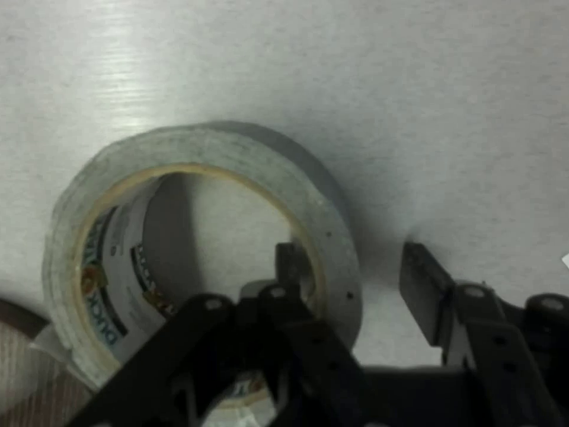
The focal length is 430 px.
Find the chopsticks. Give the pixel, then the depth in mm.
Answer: I'd need a view that shows the chopsticks, and this one doesn't.
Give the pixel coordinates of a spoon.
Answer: I don't see any spoon in this image.
Quick one: point [77, 64] nearer the lens than the silver tape located at [199, 145]? Answer yes or no.
Answer: No.
Which is nearer to the camera, would you say: point [265, 60] or point [308, 183]?
Answer: Point [308, 183].
What's the straight distance from point [45, 142] over to point [494, 302]?
Answer: 170 millimeters.
